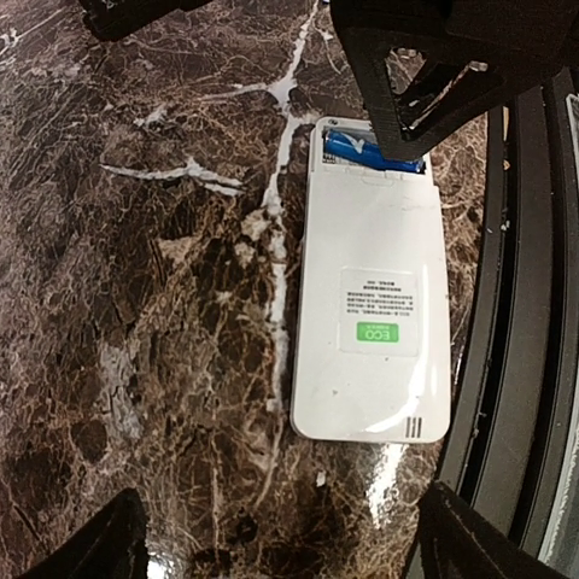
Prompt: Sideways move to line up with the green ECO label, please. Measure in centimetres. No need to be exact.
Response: 3 cm to the right or so.

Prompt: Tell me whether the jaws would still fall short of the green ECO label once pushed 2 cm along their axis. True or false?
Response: true

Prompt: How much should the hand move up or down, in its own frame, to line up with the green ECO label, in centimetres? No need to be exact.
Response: Looks like 2 cm up.

